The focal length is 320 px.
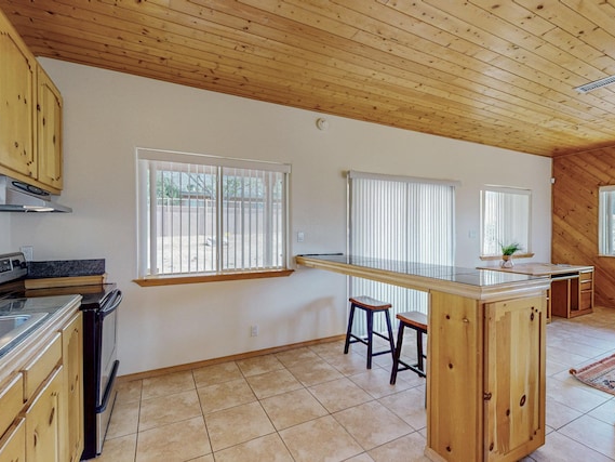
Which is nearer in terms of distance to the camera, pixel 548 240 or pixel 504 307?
pixel 504 307

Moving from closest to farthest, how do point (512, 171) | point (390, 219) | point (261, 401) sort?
point (261, 401) < point (390, 219) < point (512, 171)

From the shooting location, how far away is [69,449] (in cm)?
158

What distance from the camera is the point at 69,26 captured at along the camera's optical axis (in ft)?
6.94

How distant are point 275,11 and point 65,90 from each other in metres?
1.86

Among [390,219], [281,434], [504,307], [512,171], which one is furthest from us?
[512,171]

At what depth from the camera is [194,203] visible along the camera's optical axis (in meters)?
3.00

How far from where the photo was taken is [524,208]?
548 cm

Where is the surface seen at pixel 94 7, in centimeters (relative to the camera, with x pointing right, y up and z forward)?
(-128, 134, 193)

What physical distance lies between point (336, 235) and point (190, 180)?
66.0 inches

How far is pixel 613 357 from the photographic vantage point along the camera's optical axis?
312 cm

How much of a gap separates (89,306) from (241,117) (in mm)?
2169

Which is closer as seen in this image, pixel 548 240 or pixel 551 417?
pixel 551 417

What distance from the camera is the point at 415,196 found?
4.22 m

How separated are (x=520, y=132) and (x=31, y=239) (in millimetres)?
5625

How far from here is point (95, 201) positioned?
8.78 ft

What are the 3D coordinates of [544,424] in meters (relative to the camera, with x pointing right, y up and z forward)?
(1.38, -1.13, 1.84)

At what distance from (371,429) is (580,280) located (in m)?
4.62

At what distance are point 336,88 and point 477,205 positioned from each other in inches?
121

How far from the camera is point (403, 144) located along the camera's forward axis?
13.6 ft

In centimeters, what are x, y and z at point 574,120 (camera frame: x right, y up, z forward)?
(333, 137, 392)

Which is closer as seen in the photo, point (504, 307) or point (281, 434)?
point (504, 307)

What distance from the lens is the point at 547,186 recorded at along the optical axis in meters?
5.74
